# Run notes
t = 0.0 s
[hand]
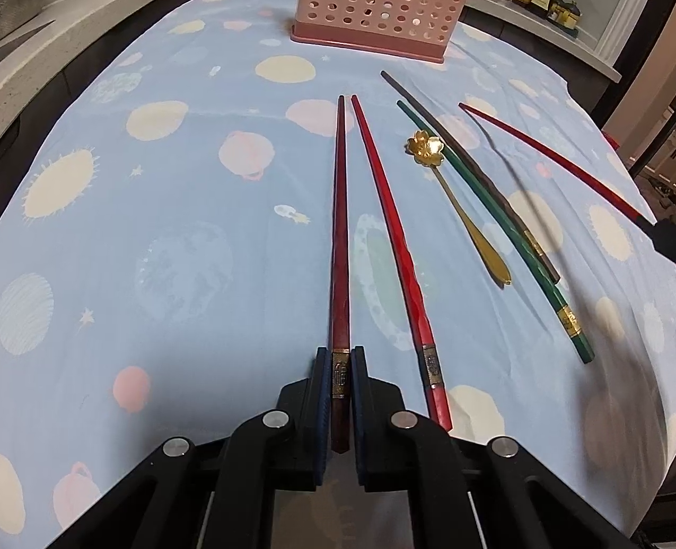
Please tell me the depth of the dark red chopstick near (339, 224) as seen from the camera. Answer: 16.6 centimeters
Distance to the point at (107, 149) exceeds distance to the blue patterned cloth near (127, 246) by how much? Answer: 3.0 centimeters
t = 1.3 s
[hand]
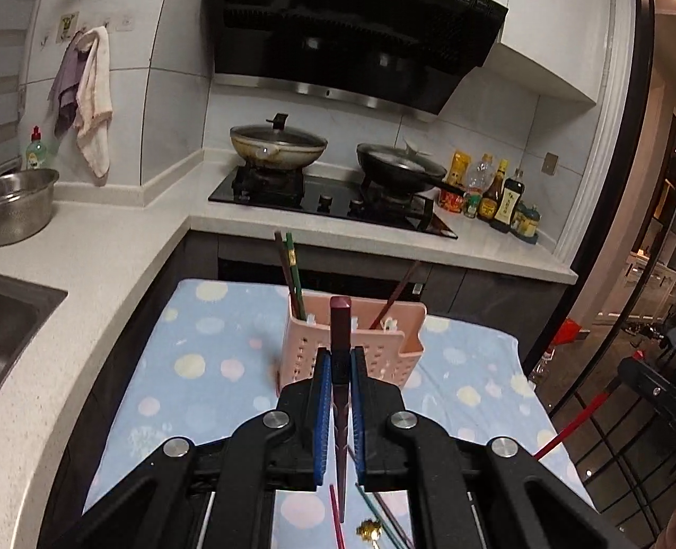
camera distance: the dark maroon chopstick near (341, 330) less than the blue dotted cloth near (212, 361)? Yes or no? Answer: Yes
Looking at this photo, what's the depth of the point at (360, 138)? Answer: 125.7 centimeters
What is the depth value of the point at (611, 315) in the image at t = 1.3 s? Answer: 238.1 centimeters
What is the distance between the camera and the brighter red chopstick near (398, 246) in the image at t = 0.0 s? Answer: 16.4 centimeters
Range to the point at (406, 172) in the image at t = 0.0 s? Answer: 19.7 centimeters
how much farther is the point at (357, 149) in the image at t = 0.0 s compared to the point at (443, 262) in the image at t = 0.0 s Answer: 3.4 centimeters
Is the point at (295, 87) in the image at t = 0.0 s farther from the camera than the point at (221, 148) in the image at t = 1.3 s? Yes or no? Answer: No
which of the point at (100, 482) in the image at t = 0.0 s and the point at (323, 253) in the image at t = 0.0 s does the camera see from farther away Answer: The point at (323, 253) in the image at t = 0.0 s
